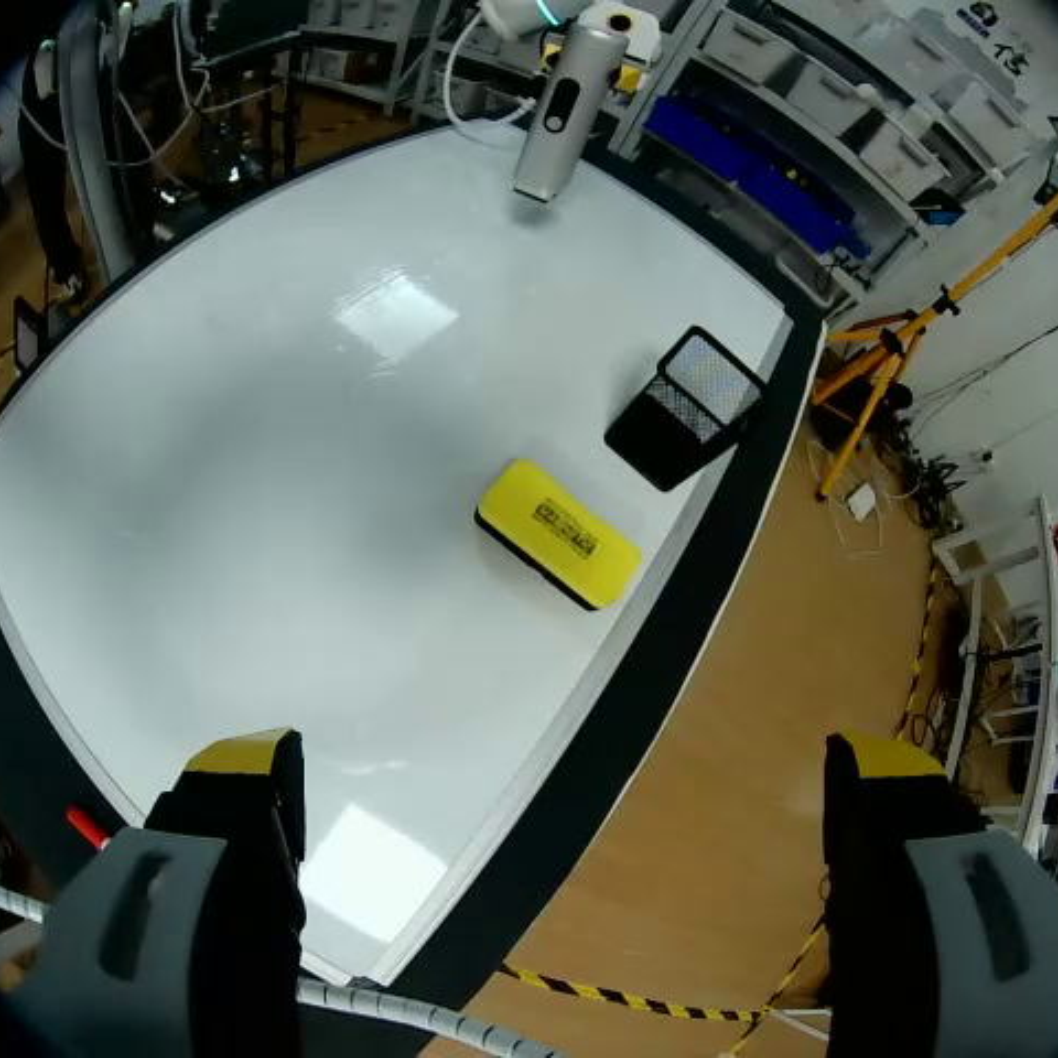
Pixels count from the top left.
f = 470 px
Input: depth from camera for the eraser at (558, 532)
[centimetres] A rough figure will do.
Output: 30 centimetres.
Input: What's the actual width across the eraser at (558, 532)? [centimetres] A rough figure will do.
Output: 5 centimetres.
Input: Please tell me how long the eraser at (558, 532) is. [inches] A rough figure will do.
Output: 4 inches.
